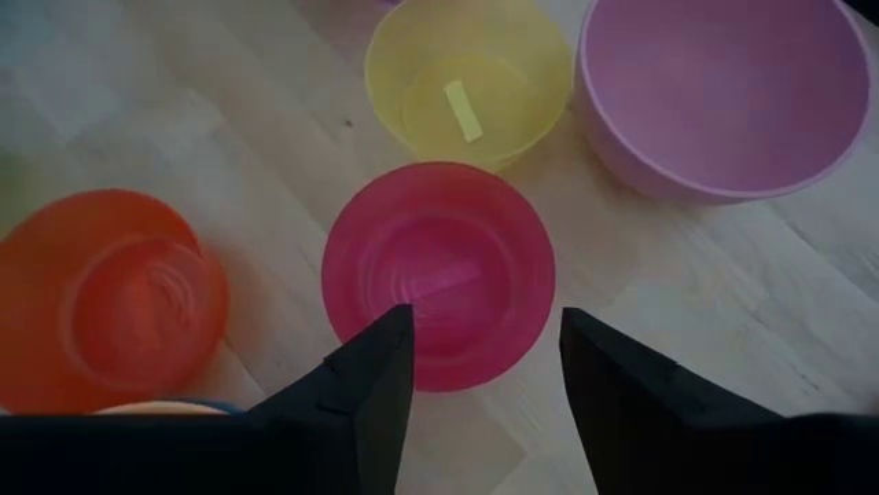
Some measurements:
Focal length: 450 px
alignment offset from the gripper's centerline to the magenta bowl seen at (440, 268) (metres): left: 0.013 / down: 0.051
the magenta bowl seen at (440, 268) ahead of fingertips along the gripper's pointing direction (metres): 0.153
